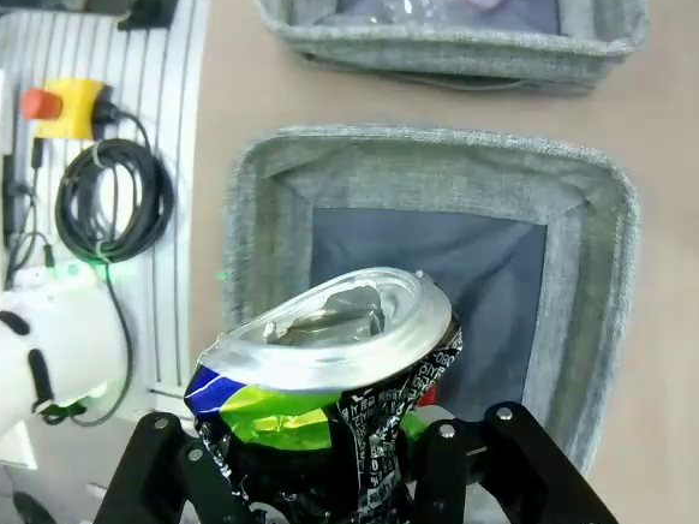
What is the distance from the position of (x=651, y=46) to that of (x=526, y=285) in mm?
220

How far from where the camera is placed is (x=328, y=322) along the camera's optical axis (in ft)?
0.404

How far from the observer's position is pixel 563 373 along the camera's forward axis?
0.276m

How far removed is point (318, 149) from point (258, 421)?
186 millimetres

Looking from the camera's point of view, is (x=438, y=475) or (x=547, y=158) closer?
(x=438, y=475)

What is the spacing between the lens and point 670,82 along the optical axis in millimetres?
254

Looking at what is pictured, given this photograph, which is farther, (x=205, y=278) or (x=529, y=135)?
(x=205, y=278)

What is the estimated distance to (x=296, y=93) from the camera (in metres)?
0.297

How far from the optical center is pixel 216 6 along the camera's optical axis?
293mm

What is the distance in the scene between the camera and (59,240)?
1.526ft

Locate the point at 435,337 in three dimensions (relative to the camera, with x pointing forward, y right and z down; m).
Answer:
(0.113, 0.023, 0.020)

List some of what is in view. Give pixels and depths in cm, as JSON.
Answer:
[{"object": "black can", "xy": [327, 389], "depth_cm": 9.9}]

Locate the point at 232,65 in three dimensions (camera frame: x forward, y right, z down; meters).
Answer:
(0.300, -0.088, -0.150)

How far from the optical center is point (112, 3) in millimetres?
362

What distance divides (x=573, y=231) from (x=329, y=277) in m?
0.171

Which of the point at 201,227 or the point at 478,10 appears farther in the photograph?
the point at 201,227

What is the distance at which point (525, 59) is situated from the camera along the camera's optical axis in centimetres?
20.7

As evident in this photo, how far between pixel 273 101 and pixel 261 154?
9.2cm
